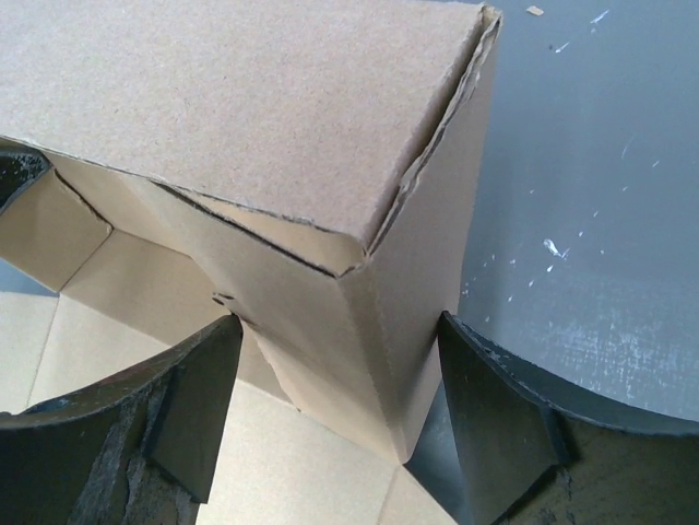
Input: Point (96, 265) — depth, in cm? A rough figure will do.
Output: 30 cm
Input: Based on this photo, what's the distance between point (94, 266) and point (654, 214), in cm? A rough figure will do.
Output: 34 cm
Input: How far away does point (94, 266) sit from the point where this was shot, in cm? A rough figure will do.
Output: 30 cm
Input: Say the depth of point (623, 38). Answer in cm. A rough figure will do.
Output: 21 cm
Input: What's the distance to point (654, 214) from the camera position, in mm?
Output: 204 mm
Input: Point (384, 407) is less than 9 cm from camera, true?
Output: no
